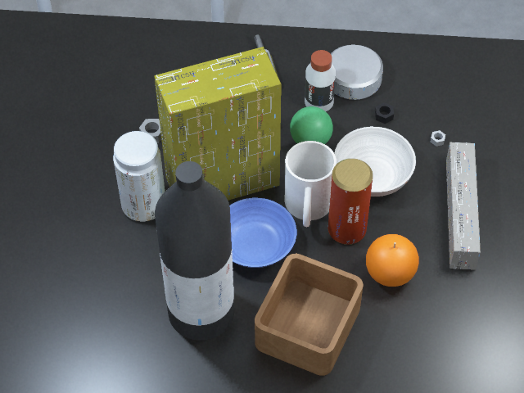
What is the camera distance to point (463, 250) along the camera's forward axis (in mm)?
1607

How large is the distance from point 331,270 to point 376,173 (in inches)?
8.49

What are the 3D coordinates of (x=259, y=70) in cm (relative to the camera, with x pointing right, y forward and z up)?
(-0.4, 155.4, 16.0)

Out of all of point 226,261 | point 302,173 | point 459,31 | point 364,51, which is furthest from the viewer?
point 459,31

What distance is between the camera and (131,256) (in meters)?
1.657

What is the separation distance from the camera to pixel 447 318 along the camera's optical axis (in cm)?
160.1

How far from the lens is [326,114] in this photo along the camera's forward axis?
1.731m

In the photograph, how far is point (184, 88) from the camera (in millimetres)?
1538

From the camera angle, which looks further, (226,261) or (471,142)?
(471,142)

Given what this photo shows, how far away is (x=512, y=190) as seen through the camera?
1.718 metres

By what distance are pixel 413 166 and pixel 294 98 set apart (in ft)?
0.754

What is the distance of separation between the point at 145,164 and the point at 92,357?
0.845 feet

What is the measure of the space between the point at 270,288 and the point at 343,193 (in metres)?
0.154

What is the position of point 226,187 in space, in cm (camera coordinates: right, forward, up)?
(-4.9, 168.1, 1.3)

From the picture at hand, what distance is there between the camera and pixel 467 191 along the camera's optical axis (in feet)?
5.450

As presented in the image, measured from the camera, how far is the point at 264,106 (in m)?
1.566
